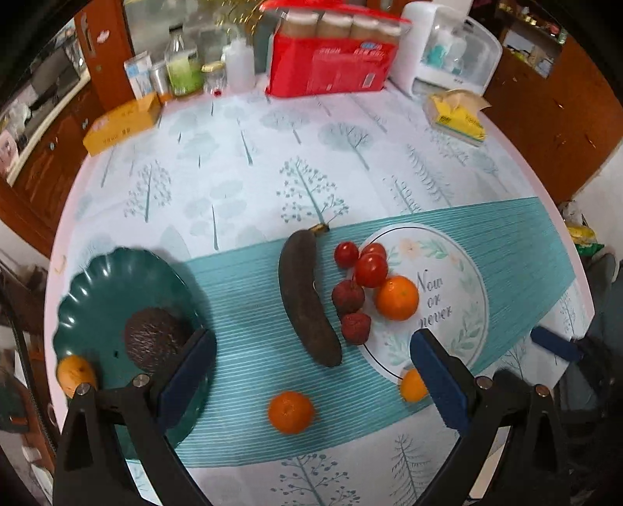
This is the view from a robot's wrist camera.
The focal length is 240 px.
- What distance separates the blackened banana from the camera? Tell me briefly.
- Roughly 0.209 metres.
- Tell me how far into the scene the green scalloped plate sits, measured from the camera. Answer in a sentence.
- It's about 0.216 metres away.
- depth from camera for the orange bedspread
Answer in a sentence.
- This image doesn't seem to have an orange bedspread in it.
- Find a dark avocado and give the pixel.
- (x=154, y=341)
- Could you estimate how far the point at (x=298, y=305) is from the camera? Tell me briefly.
- Depth: 0.208 metres.
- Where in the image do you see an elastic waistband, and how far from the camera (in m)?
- This image doesn't seem to have an elastic waistband in it.
- How far does the mandarin at (x=290, y=412) lie from the point of view of this shot? Tell me briefly.
- 0.167 metres from the camera.
